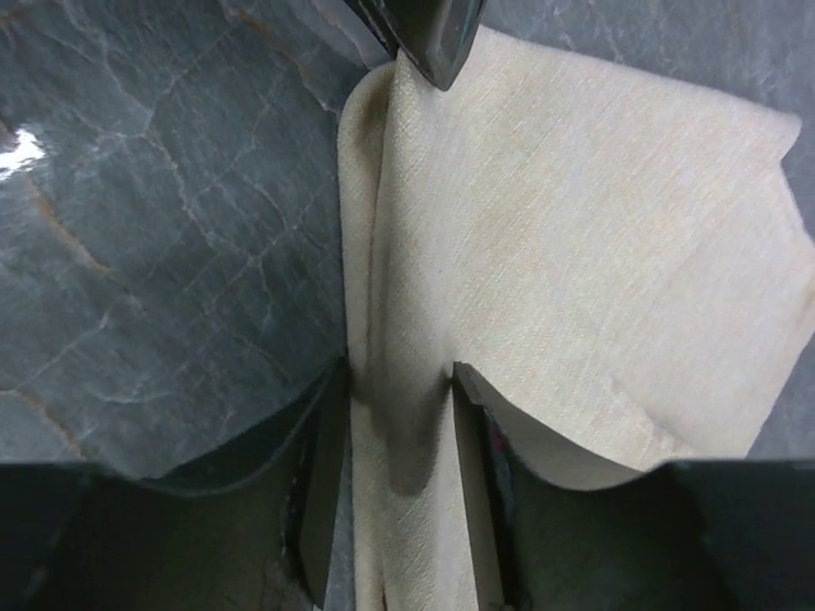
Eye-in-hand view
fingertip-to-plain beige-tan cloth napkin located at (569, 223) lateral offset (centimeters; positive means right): +6.5
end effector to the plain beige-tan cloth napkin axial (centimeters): 6.5
